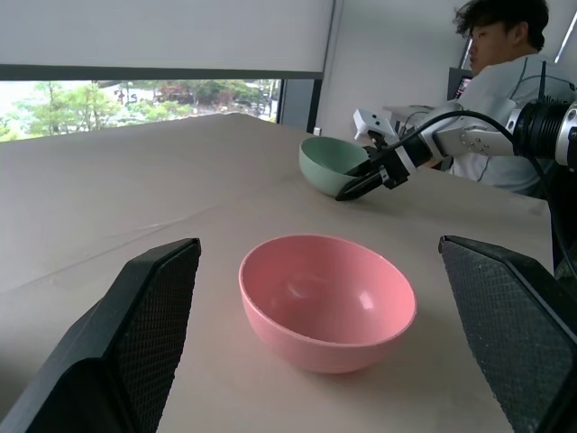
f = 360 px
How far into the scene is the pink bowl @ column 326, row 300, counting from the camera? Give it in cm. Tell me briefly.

Looks like 31.5 centimetres.

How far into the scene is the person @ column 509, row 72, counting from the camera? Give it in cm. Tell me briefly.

Looks like 92.7 centimetres.

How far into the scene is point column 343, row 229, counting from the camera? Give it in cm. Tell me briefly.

Looks like 44.5 centimetres.

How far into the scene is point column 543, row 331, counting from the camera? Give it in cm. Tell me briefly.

Looks like 6.3 centimetres.

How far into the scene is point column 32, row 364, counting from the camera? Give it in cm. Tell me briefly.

Looks like 23.3 centimetres.

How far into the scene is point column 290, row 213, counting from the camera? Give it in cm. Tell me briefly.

Looks like 47.0 centimetres.

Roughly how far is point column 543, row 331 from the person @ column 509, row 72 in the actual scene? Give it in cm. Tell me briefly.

Roughly 109.3 centimetres in a straight line.

